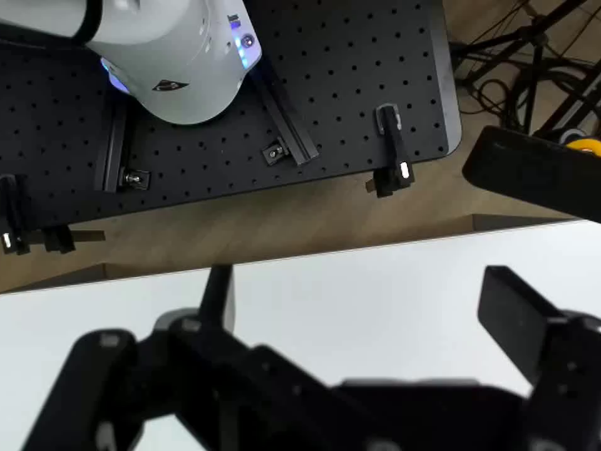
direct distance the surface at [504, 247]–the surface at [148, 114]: 20.2 in.
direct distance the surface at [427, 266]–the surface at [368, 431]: 23.3 in.
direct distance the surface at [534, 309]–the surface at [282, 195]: 53.6 in.
